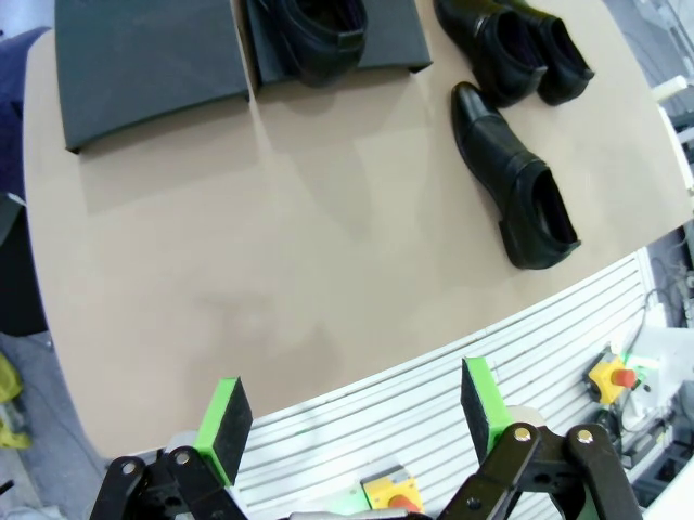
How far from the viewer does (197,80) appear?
365 mm

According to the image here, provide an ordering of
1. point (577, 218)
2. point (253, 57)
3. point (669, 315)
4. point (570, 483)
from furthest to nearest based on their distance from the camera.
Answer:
point (669, 315) > point (577, 218) > point (253, 57) > point (570, 483)

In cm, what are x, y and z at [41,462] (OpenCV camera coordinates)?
(-120.9, 76.7, 106.2)

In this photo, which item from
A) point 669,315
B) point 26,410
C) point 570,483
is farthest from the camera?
point 669,315

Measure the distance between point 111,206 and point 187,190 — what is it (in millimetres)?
96

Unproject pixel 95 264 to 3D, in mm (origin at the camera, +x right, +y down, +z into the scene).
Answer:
(-291, -2, 388)

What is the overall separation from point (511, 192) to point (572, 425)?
0.54 metres

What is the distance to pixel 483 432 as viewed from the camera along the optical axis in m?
0.11

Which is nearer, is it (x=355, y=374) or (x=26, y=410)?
(x=355, y=374)

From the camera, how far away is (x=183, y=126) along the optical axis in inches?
16.78

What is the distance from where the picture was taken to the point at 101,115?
33.9 cm

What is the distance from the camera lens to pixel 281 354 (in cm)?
43.0

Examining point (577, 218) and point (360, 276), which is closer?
point (360, 276)

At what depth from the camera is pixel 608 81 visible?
623mm

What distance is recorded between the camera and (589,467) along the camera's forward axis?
0.249ft

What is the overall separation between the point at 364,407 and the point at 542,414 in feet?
1.19

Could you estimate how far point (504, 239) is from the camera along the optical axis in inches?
19.87

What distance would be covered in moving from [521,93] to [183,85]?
43.9 centimetres

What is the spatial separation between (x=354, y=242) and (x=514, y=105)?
34.6cm

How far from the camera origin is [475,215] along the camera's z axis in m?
0.51

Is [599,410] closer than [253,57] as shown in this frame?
No

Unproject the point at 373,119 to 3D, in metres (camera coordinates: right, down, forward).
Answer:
(0.031, -0.190, 0.484)

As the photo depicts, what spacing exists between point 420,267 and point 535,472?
39.5 centimetres
